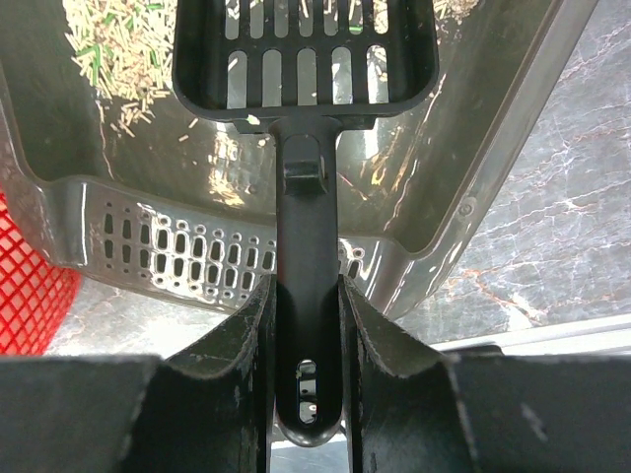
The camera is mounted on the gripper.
Camera-wise, pixel (258,211) or pixel (68,139), which is closer?
Answer:
Pixel (68,139) is closer.
i need the depth for pixel (265,434)
Report lengths in mm. A rough figure will do.
Answer:
The camera is 96 mm from pixel (265,434).
Farther one, pixel (466,191) or pixel (476,264)?
Answer:
That's pixel (476,264).
Report the point-to-point distance between pixel (265,434) and pixel (576,122). Report lengths in mm. A rough figure will do.
Answer:
My estimate is 270 mm.
How far away from the viewer does pixel (576,122) sit (mm)? A rough figure will do.
Answer:
That's 250 mm.
How far is pixel (514,179) from where the picture was taken (mm)? A rough figure will do.
Answer:
271 mm.
How far apart are pixel (258,211) and pixel (514,179) in real space, point to point (mm)? A rough figure will do.
Answer:
Somewhere around 184 mm.
